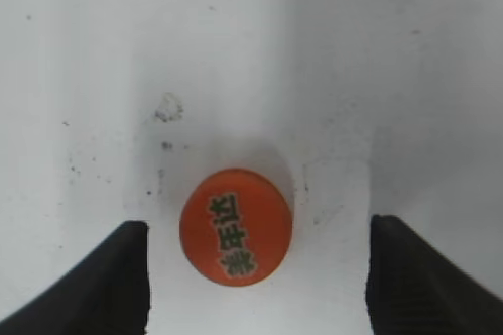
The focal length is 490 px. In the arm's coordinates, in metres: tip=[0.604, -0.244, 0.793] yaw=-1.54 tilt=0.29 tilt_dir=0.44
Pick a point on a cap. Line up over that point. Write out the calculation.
Cap: pixel (237, 224)
Spot straight below the gripper: (260, 253)
Gap right in the image ~ -0.006 m
Gap up in the image ~ 0.007 m
Image right, in the arm's axes = (cos(yaw), sin(yaw)) = (cos(-1.54), sin(-1.54)) = (0.031, -1.000)
Image up, in the arm's axes = (-sin(yaw), cos(yaw)) = (1.000, 0.031)
Move = gap right * image right + gap up * image up = -0.006 * (0.031, -1.000) + 0.007 * (1.000, 0.031) = (0.007, 0.006) m
Target = tip + move = (0.604, -0.244) + (0.007, 0.006) = (0.611, -0.238) m
Length of the move = sqrt(0.007**2 + 0.006**2) = 0.009 m
Lined up before the move (within 0.02 m)? 0.009 < 0.02, so yes
